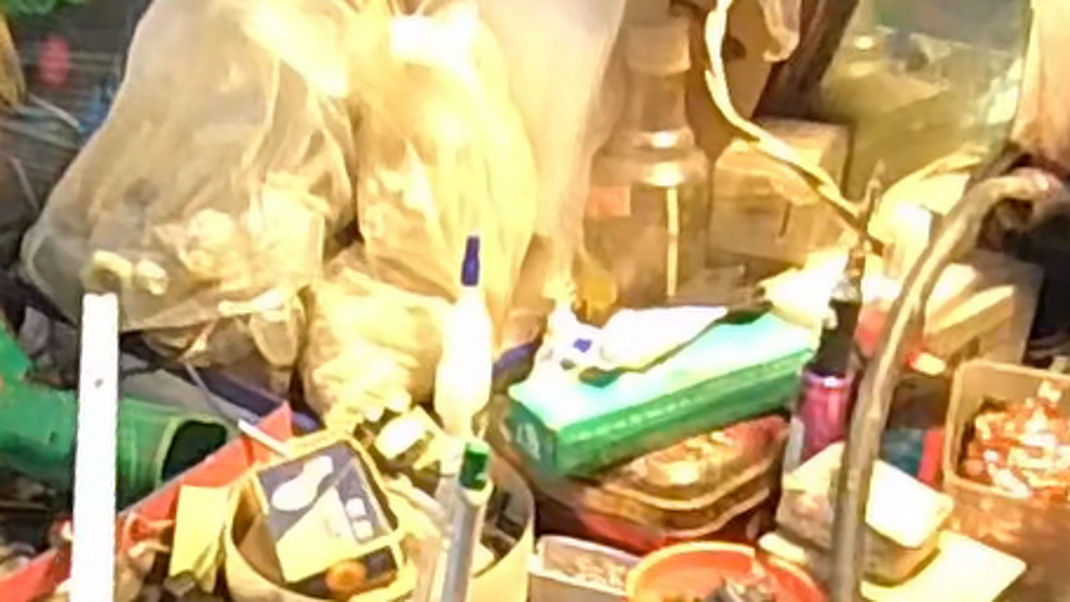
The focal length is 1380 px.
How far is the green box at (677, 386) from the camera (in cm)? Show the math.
Edges: (505, 434), (814, 347)
True size ≈ 14.0 cm
Size in pixels = √((814 − 505)² + (434 − 347)²) = 321 px
Distance = focal length × true size ÷ size in pixels = 1380 × 14.0 ÷ 321 = 60.2 cm
